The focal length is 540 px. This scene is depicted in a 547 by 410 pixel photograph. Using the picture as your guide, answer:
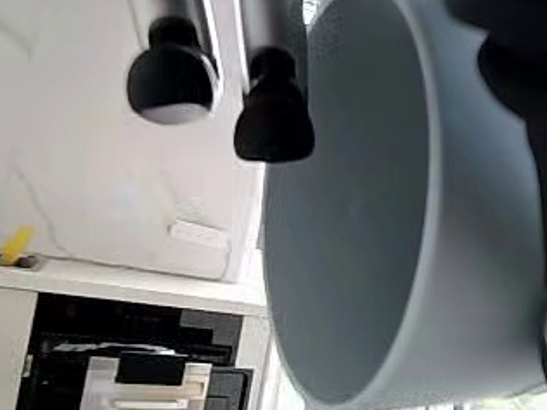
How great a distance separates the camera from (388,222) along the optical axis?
159mm

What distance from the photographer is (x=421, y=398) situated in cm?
10.0

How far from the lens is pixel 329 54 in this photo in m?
0.14

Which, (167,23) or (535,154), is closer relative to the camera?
(535,154)

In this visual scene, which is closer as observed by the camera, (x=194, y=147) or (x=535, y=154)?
(x=535, y=154)

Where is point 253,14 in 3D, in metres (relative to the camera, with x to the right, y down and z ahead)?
(-0.004, -0.041, 0.121)

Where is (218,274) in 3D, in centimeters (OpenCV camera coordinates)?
(-19.9, 26.4, 207.7)

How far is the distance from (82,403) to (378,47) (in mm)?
1267

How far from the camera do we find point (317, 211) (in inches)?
6.41

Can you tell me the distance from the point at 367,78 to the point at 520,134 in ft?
0.19

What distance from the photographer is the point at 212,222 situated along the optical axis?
2.06 metres

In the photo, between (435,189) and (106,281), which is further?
(106,281)

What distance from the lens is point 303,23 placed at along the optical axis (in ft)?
0.41

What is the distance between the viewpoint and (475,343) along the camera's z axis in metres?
0.09

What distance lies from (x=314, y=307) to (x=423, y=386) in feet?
0.20

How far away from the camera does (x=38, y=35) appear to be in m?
1.83
